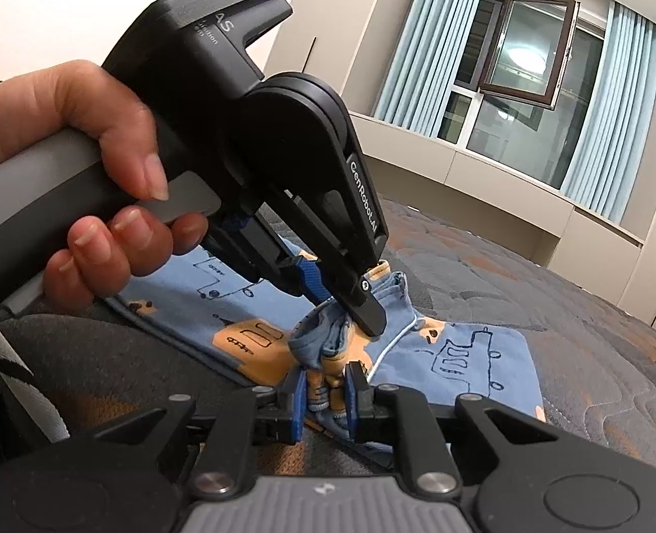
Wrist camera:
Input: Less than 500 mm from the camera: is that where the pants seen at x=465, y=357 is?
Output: yep
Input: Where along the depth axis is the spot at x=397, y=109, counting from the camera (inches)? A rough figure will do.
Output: 88
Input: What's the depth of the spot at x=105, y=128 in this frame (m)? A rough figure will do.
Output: 0.10
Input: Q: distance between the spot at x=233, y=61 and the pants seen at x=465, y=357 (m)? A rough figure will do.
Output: 0.21
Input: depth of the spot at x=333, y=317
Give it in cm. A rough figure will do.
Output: 18
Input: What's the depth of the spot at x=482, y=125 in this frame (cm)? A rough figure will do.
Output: 231
